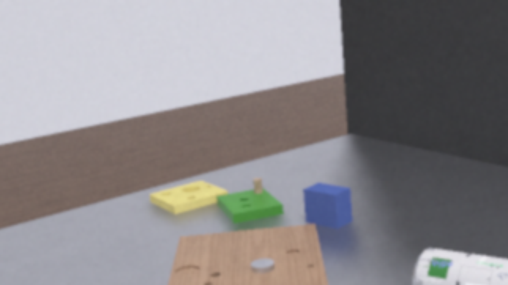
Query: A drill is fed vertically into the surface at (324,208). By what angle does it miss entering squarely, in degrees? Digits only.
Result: 90
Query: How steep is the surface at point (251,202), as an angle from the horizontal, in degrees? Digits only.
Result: 1
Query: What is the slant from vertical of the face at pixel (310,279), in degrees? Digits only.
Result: 89
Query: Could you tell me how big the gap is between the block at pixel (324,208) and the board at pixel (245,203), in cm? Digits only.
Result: 5
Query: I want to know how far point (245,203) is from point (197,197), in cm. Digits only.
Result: 10
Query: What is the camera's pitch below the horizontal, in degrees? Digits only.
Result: 14
